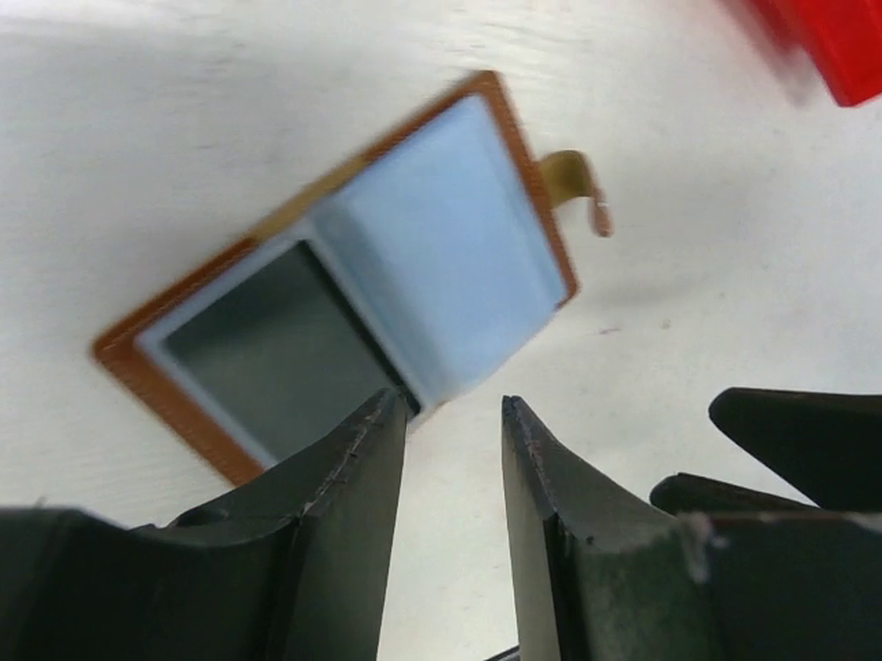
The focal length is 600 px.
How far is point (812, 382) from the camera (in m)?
0.43
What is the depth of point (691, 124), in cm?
27.2
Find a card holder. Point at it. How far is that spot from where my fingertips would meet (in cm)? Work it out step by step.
Where the fingertips would meet: pixel (450, 405), depth ≈ 14.9 cm
Card holder: pixel (386, 288), depth ≈ 20.9 cm
Forward = object depth - fingertip depth = 20.9 - 14.9 = 6.0 cm
Right of the fingertips ≈ -2.4 cm
Down from the fingertips ≈ -3.4 cm
Straight-line distance = √(forward² + right² + down²) = √(6.0² + (-2.4)² + (-3.4)²) = 7.3 cm
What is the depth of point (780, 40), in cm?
28.4
